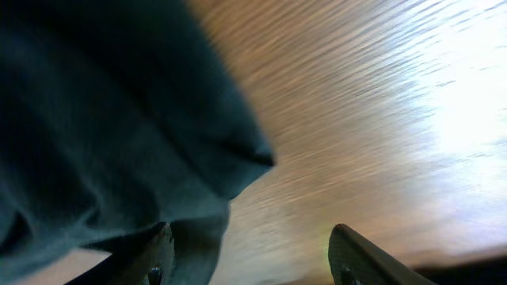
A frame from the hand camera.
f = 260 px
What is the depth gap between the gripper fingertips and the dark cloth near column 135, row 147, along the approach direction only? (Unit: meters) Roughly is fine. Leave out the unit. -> 0.04
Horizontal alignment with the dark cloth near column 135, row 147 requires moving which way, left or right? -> left
